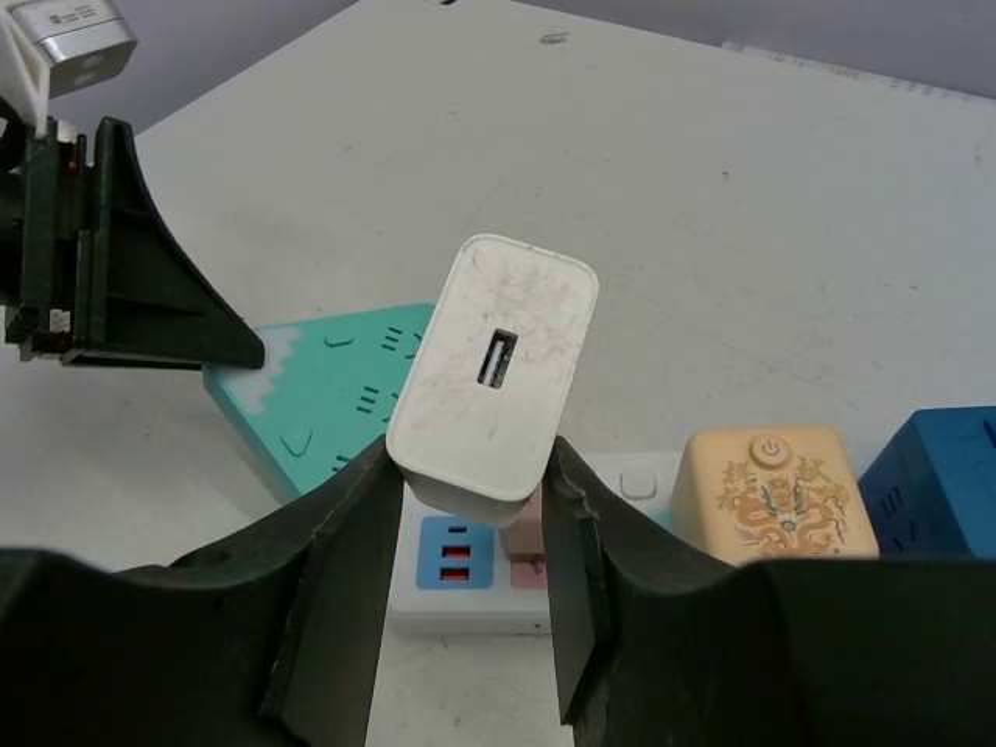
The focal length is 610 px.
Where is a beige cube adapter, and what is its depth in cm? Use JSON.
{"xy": [774, 495], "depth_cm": 21.0}
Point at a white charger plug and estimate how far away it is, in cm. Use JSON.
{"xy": [495, 375], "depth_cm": 12.4}
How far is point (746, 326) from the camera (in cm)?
36.8
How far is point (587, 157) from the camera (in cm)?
48.4
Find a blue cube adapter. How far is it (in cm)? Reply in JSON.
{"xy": [950, 484], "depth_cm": 20.5}
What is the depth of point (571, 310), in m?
0.126
